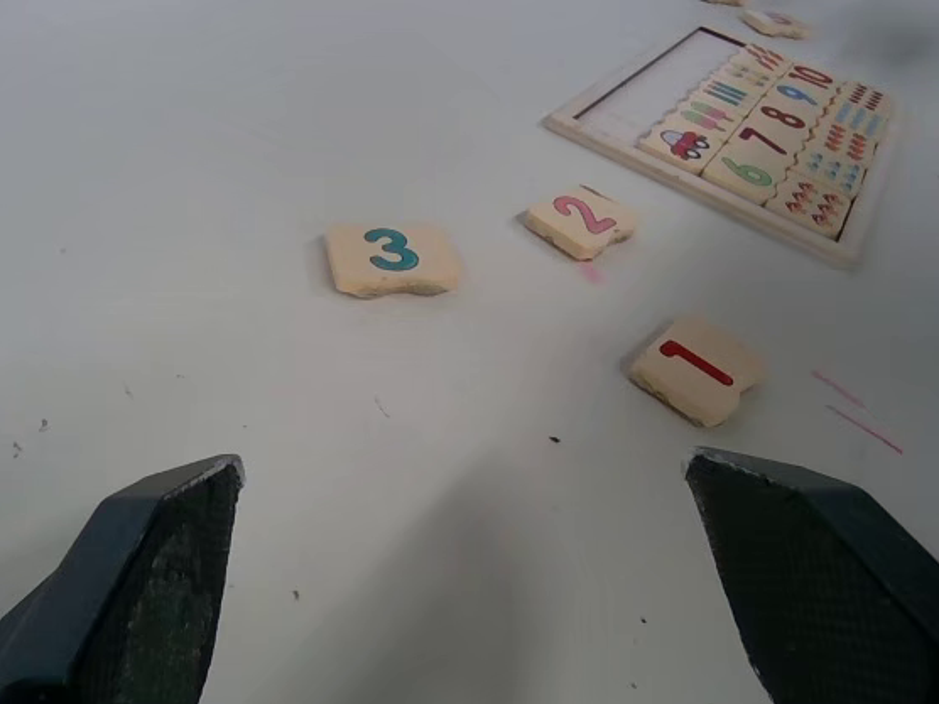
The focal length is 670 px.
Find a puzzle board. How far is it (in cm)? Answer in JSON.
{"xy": [765, 135], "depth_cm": 29.6}
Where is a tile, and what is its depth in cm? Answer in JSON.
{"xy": [698, 370], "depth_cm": 18.3}
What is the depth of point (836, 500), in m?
0.073
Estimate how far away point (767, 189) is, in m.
0.262
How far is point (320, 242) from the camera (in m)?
0.194
